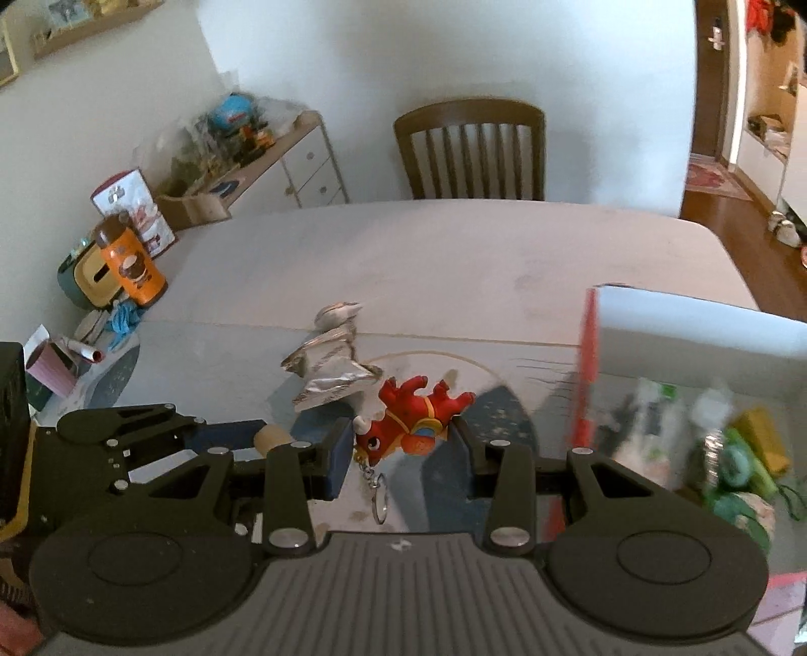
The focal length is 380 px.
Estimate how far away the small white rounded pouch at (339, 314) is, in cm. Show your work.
Actual size ~ 5.9 cm
Endpoints: (314, 323), (362, 306)
Apparent size = sqrt((362 - 314)**2 + (323 - 306)**2) = 51 px
Depth = focal length * actual size / apparent size = 380 * 5.9 / 51 = 44.0 cm
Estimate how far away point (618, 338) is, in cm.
29.3
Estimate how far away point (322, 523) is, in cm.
29.8
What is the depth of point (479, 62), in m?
0.89
